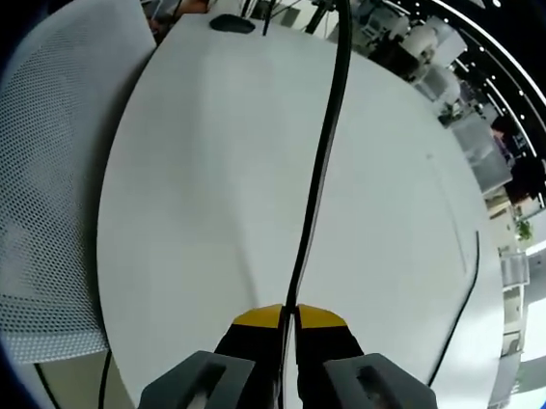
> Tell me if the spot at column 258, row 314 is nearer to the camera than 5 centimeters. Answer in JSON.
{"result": false}
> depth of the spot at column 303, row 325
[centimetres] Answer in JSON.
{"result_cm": 8.0}
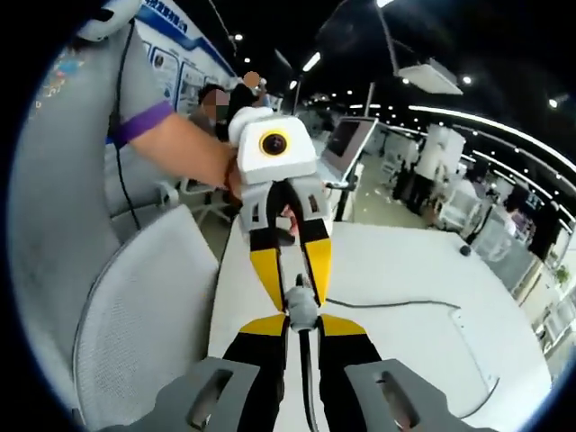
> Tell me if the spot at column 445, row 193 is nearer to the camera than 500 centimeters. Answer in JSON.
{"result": true}
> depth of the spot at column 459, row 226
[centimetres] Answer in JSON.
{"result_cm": 200.8}
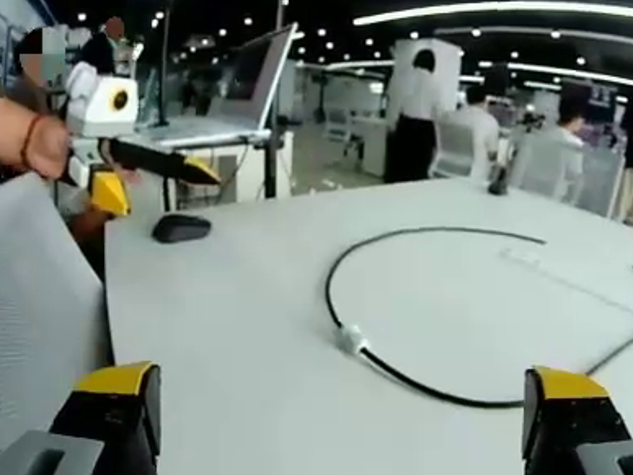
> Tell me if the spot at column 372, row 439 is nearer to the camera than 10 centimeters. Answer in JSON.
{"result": false}
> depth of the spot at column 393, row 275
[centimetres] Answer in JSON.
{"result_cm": 46.1}
